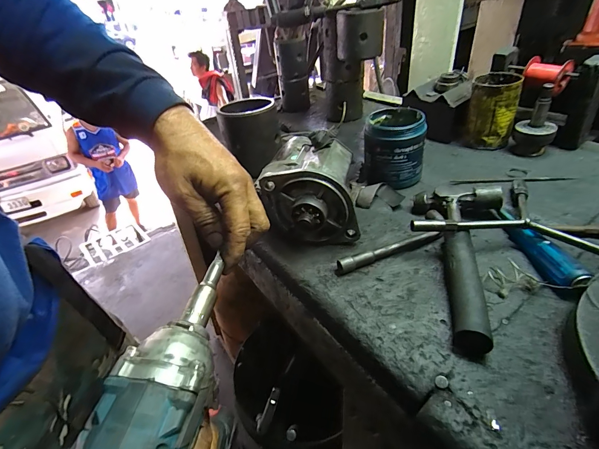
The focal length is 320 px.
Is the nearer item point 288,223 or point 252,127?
point 288,223

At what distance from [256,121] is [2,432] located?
521 mm

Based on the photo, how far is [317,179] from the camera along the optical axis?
14.46 inches

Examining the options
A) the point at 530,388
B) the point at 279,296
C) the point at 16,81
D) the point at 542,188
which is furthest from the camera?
the point at 542,188

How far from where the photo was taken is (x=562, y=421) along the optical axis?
225 mm

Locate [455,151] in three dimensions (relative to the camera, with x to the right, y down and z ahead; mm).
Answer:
(288, -136, 592)

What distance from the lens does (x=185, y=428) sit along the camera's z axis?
0.604 feet

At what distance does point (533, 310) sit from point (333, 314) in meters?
0.190

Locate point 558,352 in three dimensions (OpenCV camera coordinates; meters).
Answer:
(0.216, 0.107, 0.266)

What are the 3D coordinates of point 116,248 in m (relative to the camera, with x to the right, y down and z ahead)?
(-1.161, 0.153, 2.023)

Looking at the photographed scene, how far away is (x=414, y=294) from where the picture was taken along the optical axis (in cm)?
33.6

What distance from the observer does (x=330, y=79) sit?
736 millimetres

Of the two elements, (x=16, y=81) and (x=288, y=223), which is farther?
(x=288, y=223)

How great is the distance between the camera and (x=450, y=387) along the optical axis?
0.252 m

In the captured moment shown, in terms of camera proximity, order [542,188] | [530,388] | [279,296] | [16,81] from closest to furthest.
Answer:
[530,388], [16,81], [279,296], [542,188]

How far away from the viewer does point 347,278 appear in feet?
1.202

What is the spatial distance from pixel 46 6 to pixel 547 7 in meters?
1.066

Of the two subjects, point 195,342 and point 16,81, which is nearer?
point 195,342

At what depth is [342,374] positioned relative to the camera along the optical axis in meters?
0.351

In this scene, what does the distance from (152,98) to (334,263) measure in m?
0.260

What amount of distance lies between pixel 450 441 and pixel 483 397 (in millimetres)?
43

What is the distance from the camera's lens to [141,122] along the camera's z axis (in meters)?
0.290

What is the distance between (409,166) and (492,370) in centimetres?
31.0
